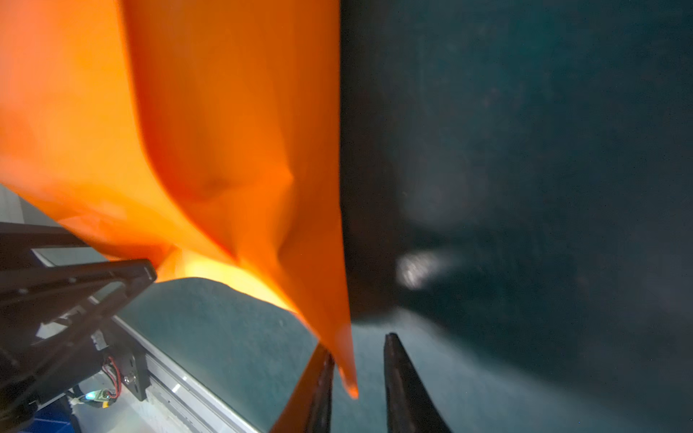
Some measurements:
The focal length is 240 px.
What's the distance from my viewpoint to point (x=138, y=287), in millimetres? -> Around 162 mm
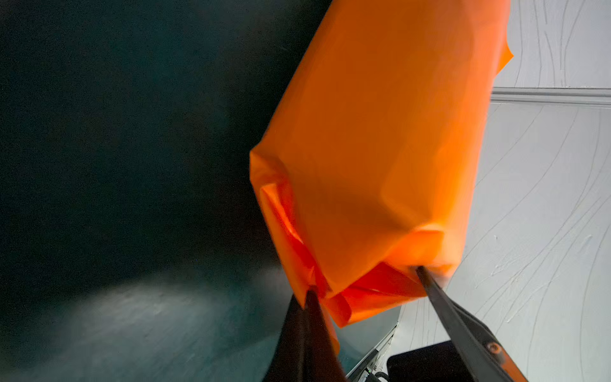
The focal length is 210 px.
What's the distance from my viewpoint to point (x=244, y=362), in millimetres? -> Around 150 mm
